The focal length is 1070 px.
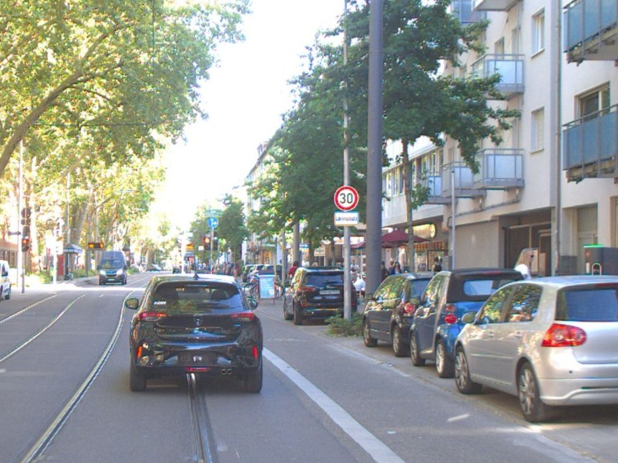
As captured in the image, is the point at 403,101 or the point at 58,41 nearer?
the point at 403,101

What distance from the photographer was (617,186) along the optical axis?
27483 millimetres

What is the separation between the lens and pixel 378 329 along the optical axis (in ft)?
70.3

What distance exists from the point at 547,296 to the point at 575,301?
0.52 meters

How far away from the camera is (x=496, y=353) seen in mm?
12889

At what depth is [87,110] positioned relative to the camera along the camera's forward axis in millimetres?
57162

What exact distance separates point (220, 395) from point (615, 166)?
47.8 feet

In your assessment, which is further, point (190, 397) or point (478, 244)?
point (478, 244)

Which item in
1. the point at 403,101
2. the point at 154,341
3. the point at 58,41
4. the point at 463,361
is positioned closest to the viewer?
the point at 154,341

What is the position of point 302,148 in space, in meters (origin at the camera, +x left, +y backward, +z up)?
(0.30, -45.41, 3.31)

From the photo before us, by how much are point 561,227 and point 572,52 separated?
5898mm

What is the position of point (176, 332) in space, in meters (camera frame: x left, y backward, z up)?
(1.61, -12.88, -1.16)

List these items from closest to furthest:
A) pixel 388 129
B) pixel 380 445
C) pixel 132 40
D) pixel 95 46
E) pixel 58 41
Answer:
pixel 380 445
pixel 388 129
pixel 58 41
pixel 132 40
pixel 95 46

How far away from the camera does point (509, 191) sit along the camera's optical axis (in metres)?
35.5

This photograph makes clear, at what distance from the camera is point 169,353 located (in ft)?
41.5

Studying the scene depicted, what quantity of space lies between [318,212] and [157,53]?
10.7 meters

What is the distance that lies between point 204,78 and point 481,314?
121 feet

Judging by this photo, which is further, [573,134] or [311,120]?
[311,120]

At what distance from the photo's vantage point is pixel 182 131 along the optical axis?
5483cm

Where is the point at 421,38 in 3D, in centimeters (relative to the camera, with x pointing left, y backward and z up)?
(-268, -2645, 444)

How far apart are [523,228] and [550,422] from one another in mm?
24551

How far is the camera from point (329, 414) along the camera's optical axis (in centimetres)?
1172

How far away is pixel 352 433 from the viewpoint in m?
10.4
